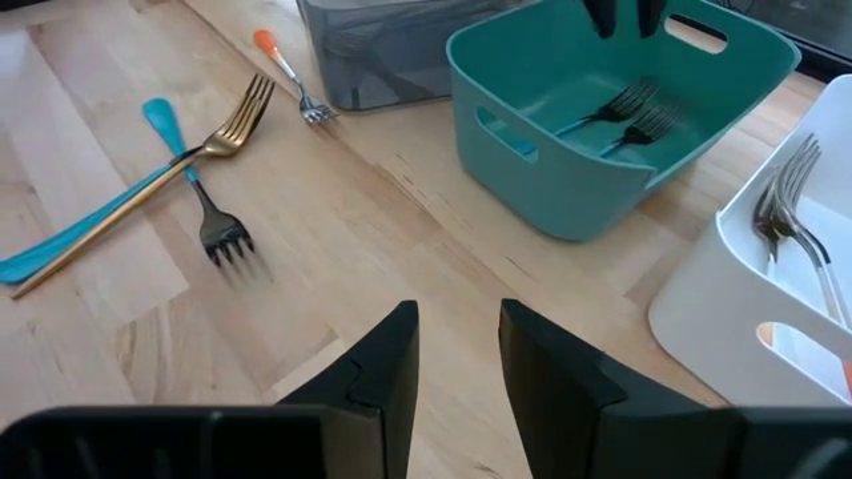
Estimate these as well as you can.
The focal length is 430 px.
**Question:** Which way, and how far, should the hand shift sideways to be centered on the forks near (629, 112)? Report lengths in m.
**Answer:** 0.152 m to the right, more or less.

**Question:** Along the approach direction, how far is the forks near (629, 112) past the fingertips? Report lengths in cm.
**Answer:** It's 25.9 cm.

